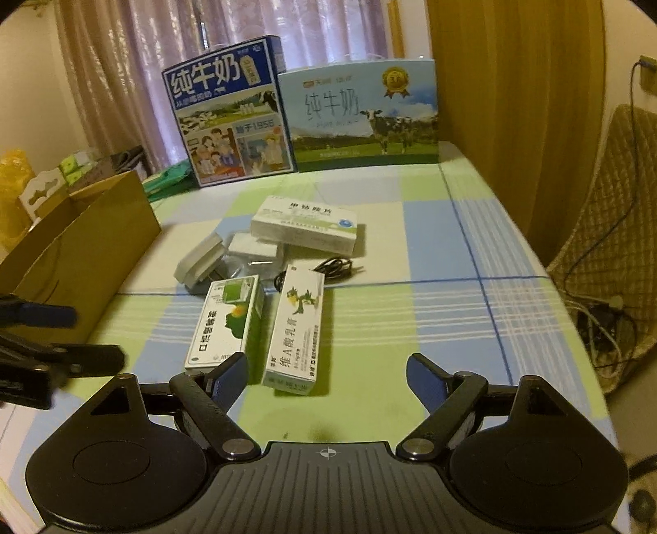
Vertical direction of the dark blue milk carton seen at x=232, y=113 from the green-and-white box seen at x=230, y=321 in the frame: up
Left/right direction to push the green-and-white box seen at x=230, y=321 to the lighter milk carton seen at x=361, y=115: right.
the way the open cardboard box seen at x=88, y=242 has to move sideways to be horizontally centred in the shot: right.
Compared with the lighter milk carton seen at x=361, y=115, the open cardboard box seen at x=88, y=242 is, in distance from the camera, closer.
the green-and-white box seen at x=230, y=321 is the destination; in depth from the camera, the dark blue milk carton seen at x=232, y=113 goes closer
To reach the dark blue milk carton seen at x=232, y=113, the lighter milk carton seen at x=361, y=115 would have to move horizontally in the image, toward the left.
To place the small white box seen at x=255, y=251 at the lighter milk carton seen at x=361, y=115, the robot would have to move it horizontally to the right in the image.
